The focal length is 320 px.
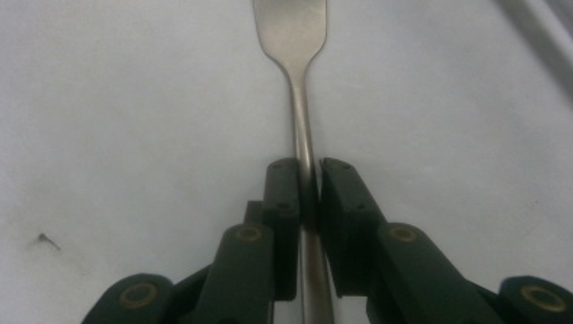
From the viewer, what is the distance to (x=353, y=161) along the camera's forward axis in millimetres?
111

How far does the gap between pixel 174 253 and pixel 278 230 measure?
6.4 centimetres

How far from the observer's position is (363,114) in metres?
0.109

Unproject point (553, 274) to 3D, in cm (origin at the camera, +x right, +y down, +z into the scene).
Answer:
(9.6, 4.0, 11.4)

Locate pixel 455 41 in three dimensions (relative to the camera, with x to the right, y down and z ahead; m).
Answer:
(0.057, -0.041, 0.106)

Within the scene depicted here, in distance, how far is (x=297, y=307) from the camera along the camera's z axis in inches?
3.98

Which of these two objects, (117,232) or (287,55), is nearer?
(287,55)

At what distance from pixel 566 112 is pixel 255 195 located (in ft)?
0.362

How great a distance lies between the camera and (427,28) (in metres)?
0.106

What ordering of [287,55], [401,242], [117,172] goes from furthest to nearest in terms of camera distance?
[117,172], [287,55], [401,242]

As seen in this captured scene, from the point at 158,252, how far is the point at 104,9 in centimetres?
8.8

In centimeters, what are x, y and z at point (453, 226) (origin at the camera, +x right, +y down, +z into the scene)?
(6.0, 2.3, 11.3)

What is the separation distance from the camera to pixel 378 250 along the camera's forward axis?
0.210 ft

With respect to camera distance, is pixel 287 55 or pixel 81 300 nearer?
pixel 287 55

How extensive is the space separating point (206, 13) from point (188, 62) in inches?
0.69

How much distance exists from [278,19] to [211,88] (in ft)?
0.112

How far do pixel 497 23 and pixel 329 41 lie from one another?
5.6 centimetres

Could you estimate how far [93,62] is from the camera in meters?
0.108

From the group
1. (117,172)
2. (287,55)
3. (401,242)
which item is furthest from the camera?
(117,172)

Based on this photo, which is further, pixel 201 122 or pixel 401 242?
pixel 201 122

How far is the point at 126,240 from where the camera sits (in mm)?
115

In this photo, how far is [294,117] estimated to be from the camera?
0.107m

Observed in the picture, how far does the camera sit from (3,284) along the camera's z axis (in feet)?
0.384
